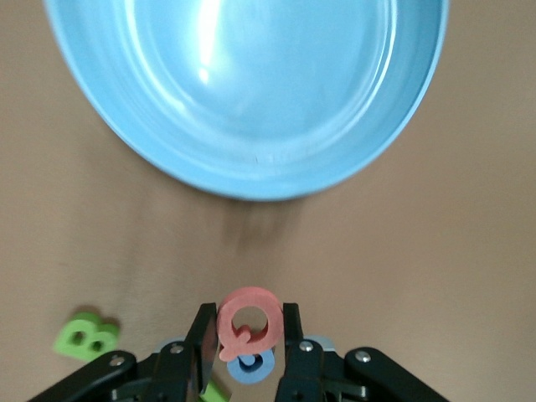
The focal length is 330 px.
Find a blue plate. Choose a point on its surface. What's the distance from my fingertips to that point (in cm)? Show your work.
Where the fingertips would meet: pixel (248, 320), depth ≈ 16.4 cm
Blue plate: pixel (255, 100), depth ≈ 18.6 cm
Ahead = object depth - fingertip depth = 18.6 - 16.4 = 2.2 cm
Right of the fingertips ≈ 0.3 cm
Down from the fingertips ≈ -11.9 cm
Total distance = √(ahead² + right² + down²) = √(2.2² + 0.3² + (-11.9)²) = 12.1 cm
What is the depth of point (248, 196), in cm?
17.2
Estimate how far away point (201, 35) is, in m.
0.174
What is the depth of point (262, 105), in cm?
18.8
